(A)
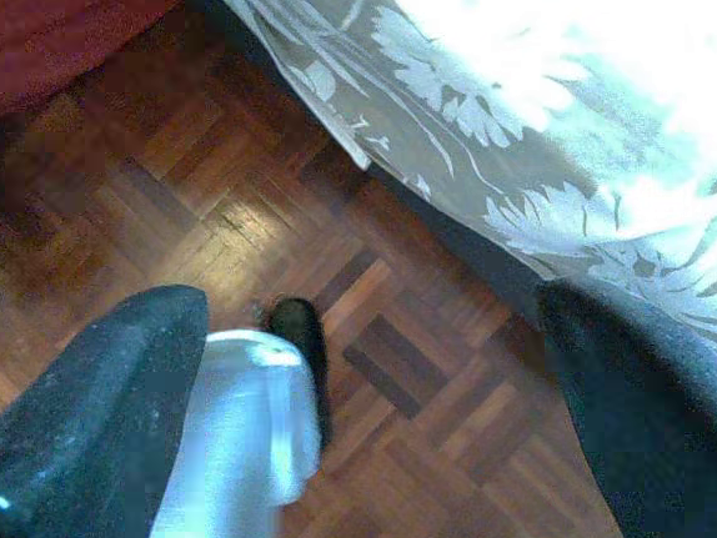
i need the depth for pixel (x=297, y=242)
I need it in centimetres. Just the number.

66.5

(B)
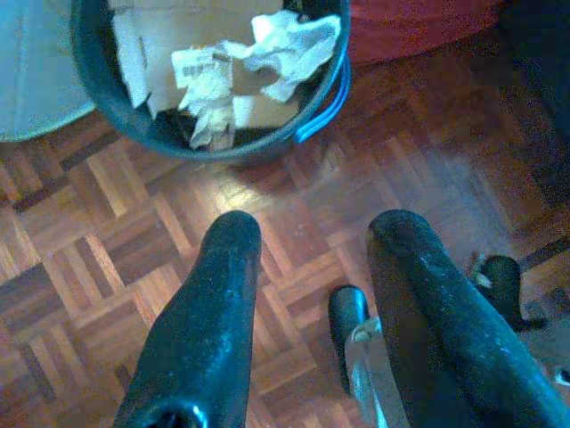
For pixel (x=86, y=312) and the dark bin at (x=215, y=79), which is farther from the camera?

pixel (x=86, y=312)

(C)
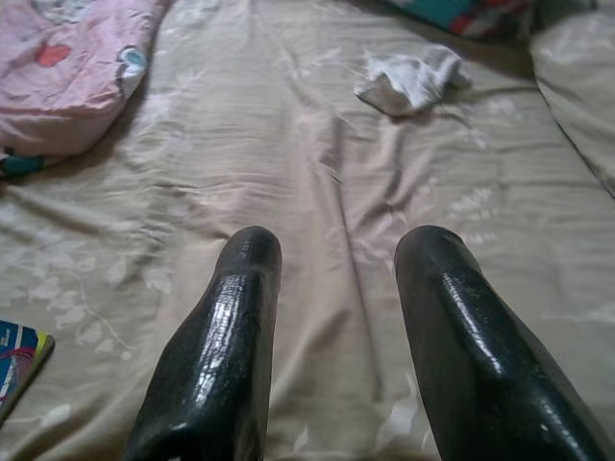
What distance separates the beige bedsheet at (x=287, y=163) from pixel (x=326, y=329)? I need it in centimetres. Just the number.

23.3

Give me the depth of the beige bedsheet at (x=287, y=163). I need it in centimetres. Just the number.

49.1

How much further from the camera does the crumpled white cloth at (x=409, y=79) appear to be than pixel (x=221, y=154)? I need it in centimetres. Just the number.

9.3

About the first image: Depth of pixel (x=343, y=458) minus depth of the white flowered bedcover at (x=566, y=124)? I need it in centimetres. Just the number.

47.3

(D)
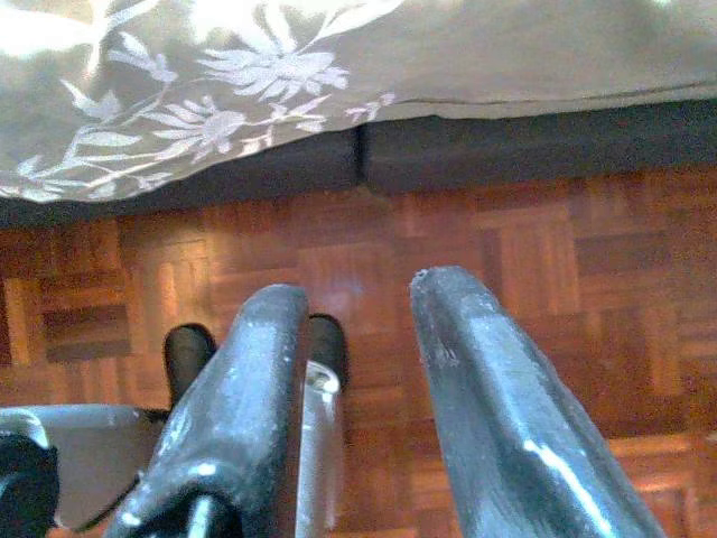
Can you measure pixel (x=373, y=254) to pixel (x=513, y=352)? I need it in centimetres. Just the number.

62.8

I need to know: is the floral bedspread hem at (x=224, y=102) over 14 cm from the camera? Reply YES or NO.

YES

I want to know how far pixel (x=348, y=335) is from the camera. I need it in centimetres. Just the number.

70.9

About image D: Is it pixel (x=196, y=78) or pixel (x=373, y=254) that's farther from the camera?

pixel (x=373, y=254)

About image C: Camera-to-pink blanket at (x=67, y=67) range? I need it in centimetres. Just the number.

60.2

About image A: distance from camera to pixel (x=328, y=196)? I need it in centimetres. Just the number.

65.7

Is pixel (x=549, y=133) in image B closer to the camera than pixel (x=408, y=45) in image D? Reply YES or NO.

NO

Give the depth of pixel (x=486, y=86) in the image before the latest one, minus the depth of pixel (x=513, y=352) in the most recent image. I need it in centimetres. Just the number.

54.0

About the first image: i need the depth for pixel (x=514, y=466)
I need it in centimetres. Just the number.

67.6

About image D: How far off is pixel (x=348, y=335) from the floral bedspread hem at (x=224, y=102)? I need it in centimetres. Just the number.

46.3

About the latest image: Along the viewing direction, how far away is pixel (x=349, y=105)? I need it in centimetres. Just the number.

34.0

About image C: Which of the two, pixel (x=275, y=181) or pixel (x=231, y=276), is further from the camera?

pixel (x=275, y=181)

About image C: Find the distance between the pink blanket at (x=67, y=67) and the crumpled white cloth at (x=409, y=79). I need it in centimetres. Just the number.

53.2

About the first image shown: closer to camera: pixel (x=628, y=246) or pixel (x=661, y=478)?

pixel (x=661, y=478)

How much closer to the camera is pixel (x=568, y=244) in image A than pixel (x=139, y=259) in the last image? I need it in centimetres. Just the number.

44.5

